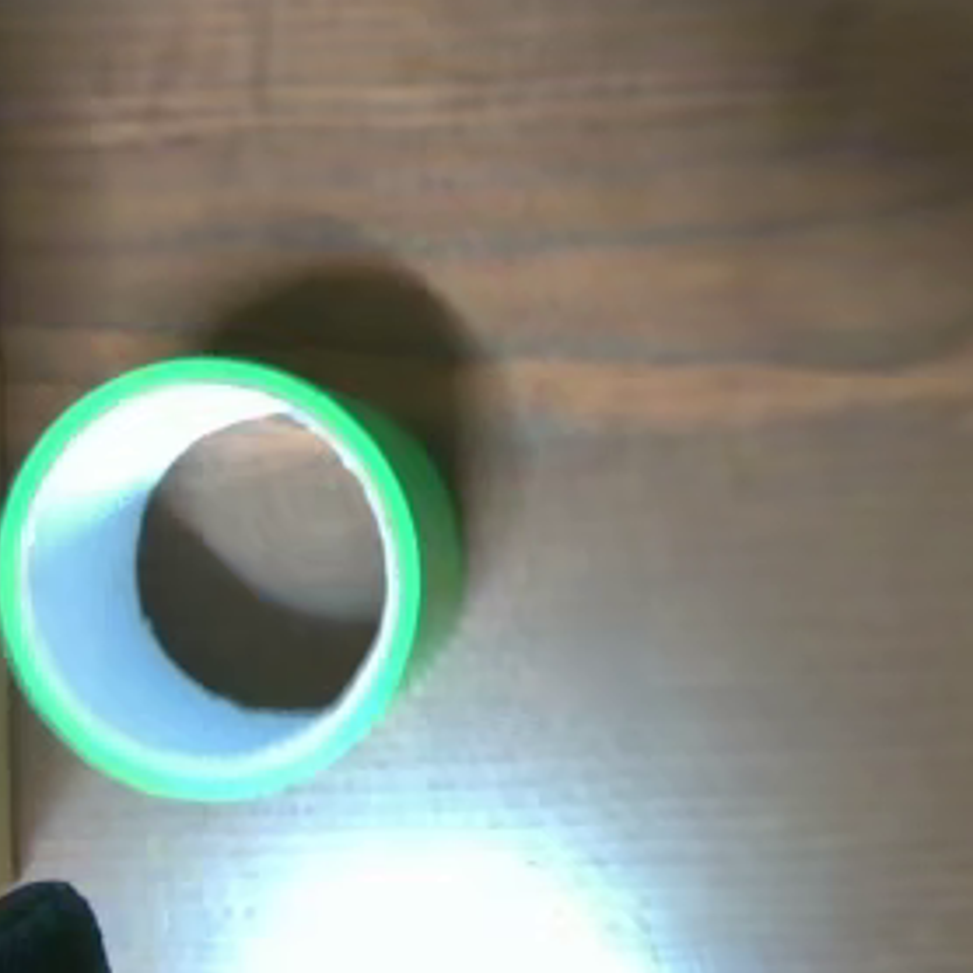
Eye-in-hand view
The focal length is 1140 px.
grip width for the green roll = 4 in.
